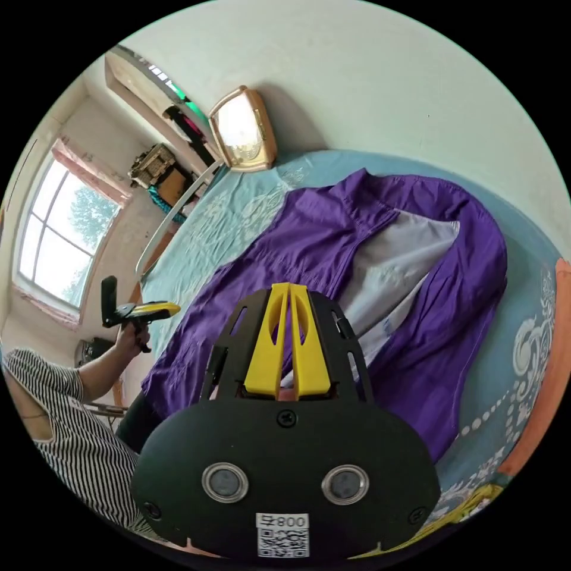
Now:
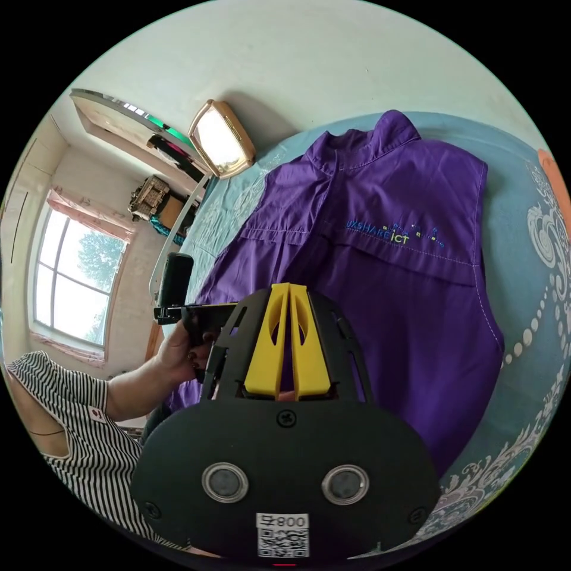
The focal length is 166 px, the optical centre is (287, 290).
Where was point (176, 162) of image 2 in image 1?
[189, 140]
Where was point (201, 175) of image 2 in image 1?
[212, 160]
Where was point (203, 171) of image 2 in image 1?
[215, 156]
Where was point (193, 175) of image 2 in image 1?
[203, 157]
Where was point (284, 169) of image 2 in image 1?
[308, 195]
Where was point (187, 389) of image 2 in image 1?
[172, 395]
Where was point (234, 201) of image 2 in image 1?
[244, 206]
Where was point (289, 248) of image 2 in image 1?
hidden
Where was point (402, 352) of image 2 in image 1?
hidden
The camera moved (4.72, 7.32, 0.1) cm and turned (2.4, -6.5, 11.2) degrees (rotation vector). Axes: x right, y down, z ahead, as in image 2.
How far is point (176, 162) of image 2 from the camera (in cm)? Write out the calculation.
Match in image 1: (189, 140)
Lens distortion: too large to triangulate
Depth ≈ 61.9 cm
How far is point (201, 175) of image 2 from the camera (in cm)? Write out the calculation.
Match in image 1: (212, 160)
Lens distortion: too large to triangulate
Depth ≈ 72.5 cm
